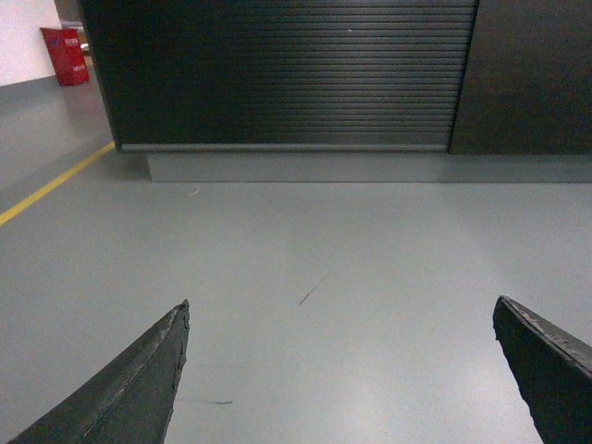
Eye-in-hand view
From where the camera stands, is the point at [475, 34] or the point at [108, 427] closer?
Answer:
The point at [108, 427].
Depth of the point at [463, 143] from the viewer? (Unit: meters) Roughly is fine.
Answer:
1.4 metres.
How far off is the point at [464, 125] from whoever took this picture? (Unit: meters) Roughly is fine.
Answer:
1.3 metres.
